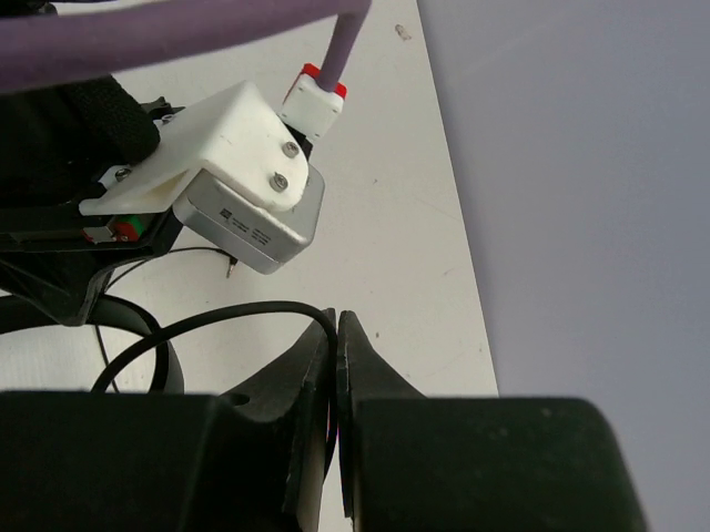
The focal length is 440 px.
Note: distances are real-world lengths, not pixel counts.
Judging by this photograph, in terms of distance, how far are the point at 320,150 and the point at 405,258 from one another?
0.185 meters

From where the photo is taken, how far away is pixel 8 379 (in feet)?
1.088

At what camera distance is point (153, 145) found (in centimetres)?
15.6

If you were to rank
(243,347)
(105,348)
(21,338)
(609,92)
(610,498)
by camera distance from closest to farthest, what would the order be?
(610,498) → (21,338) → (105,348) → (243,347) → (609,92)

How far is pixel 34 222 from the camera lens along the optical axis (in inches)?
5.70

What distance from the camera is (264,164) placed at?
14.0cm

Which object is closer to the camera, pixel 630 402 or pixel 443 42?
pixel 630 402

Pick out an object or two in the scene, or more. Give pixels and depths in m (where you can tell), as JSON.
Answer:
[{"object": "cord", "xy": [224, 314]}, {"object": "white mount", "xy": [235, 140], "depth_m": 0.134}, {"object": "purple cable", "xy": [168, 27]}]

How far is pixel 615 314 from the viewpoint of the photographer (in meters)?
0.542

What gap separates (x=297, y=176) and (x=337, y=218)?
39.7 centimetres

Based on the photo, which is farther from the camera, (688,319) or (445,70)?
(445,70)

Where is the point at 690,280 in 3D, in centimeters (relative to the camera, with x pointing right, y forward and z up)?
(37.3, 47.8, -0.9)

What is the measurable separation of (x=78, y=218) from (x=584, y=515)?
161 mm

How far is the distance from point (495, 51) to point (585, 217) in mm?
274

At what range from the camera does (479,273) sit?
69.0cm

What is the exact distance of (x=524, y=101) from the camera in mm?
599

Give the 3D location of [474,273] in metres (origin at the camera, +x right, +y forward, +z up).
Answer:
(0.188, 0.688, -0.001)

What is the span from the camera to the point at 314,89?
0.499 ft
